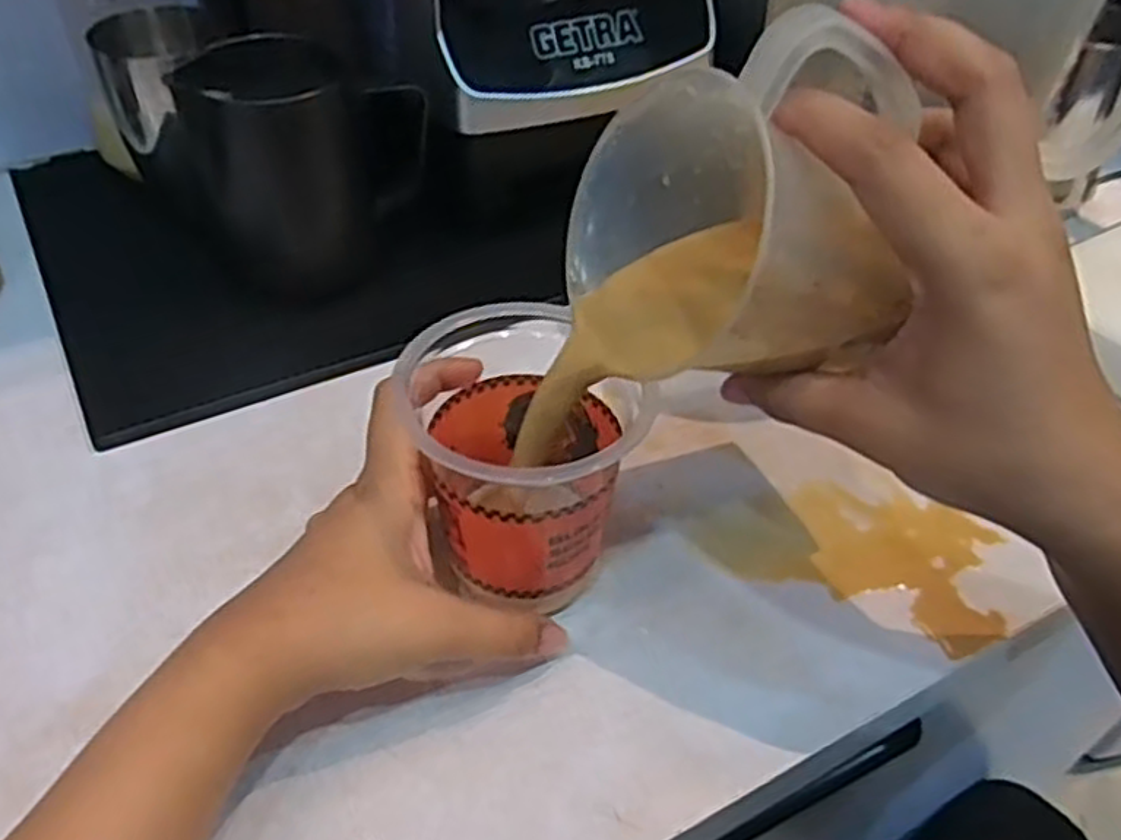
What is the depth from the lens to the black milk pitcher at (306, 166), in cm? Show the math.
Opposite edges: (153, 154), (425, 154)
Physical span across the line of sight ~ 14.5 cm
Apparent span = 425 - 153 = 272 px
Focal length ~ 880 px
Distance = focal length * physical span / apparent span = 880 * 14.5 / 272 = 46.9 cm
